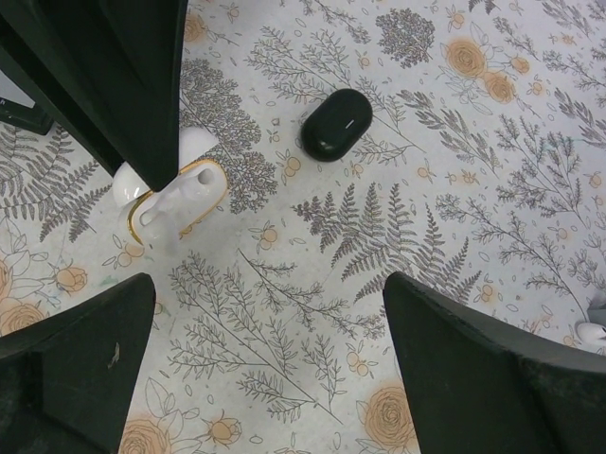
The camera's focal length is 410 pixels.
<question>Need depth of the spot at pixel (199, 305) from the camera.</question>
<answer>27.3 cm.</answer>
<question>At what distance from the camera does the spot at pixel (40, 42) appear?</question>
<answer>12.2 cm.</answer>
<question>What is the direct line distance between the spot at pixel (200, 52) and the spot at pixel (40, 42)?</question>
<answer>21.3 cm.</answer>
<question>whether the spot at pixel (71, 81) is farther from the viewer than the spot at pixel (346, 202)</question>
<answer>No.</answer>
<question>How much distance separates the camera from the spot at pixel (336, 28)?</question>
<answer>35.8 cm.</answer>
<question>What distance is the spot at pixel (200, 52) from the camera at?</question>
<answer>31.9 cm.</answer>
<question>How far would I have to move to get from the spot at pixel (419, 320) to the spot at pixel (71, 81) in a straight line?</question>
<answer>13.2 cm.</answer>
